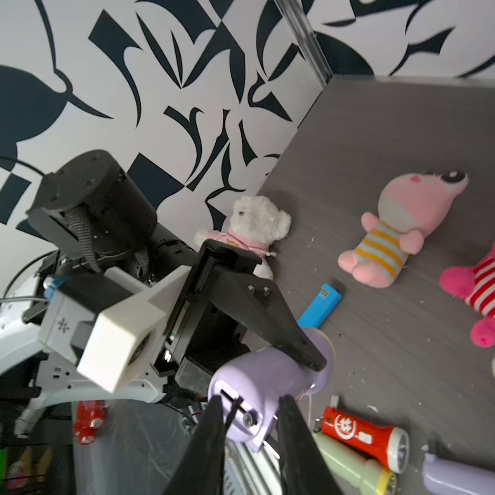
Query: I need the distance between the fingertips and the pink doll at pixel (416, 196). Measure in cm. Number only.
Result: 40.5
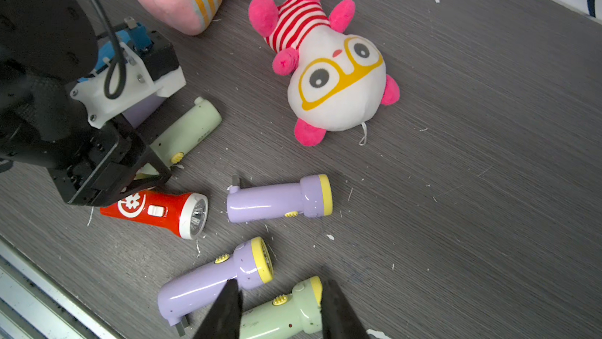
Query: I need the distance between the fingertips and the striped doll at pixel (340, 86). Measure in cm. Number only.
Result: 21.1
